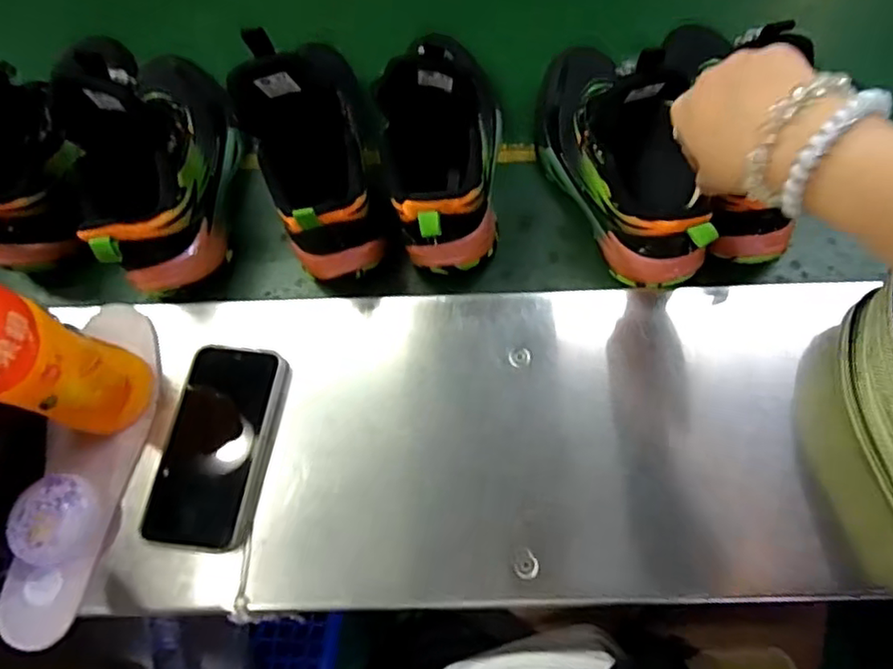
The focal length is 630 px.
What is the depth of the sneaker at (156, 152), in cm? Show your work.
Opposite edges: (156, 57), (156, 296)
Actual span across the view ≈ 20.7 cm
Span in the image = 296 - 57 = 239 px
Distance = focal length · actual span / span in the image = 630 · 20.7 / 239 = 54.6 cm
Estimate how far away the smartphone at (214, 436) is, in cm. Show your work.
Opposite edges: (243, 349), (186, 549)
Actual span across the view ≈ 16.1 cm
Span in the image = √((243 - 186)² + (549 - 349)²) = 208 px
Distance = focal length · actual span / span in the image = 630 · 16.1 / 208 = 48.8 cm
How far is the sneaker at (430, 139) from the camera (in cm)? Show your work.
Opposite edges: (431, 33), (460, 273)
Actual span across the view ≈ 20.8 cm
Span in the image = √((460 - 431)² + (273 - 33)²) = 242 px
Distance = focal length · actual span / span in the image = 630 · 20.8 / 242 = 54.1 cm
